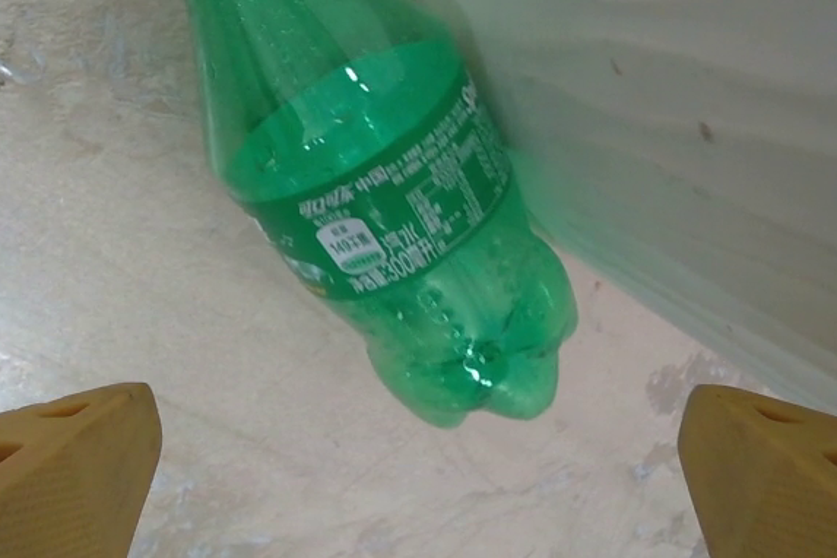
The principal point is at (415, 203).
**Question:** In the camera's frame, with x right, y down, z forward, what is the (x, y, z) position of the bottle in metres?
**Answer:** (-0.007, -0.002, 0.111)

